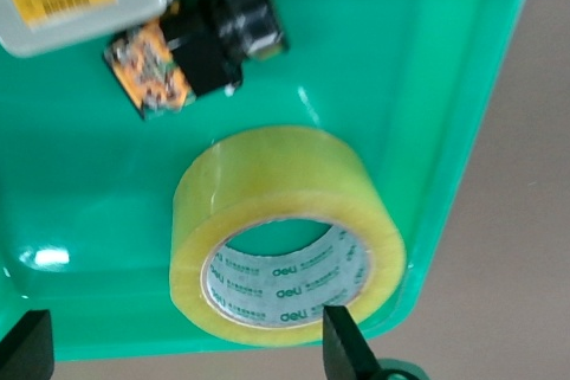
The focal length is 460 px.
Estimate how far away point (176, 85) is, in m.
0.181
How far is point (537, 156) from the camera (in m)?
0.247
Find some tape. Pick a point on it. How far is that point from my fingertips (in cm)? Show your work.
Where the fingertips would meet: at (190, 317), depth ≈ 16.4 cm
Tape: at (269, 174), depth ≈ 20.0 cm
Forward = object depth - fingertip depth = 20.0 - 16.4 = 3.6 cm
Right of the fingertips ≈ 3.2 cm
Down from the fingertips ≈ -4.9 cm
Straight-line distance = √(forward² + right² + down²) = √(3.6² + 3.2² + (-4.9)²) = 6.9 cm
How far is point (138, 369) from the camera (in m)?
0.343
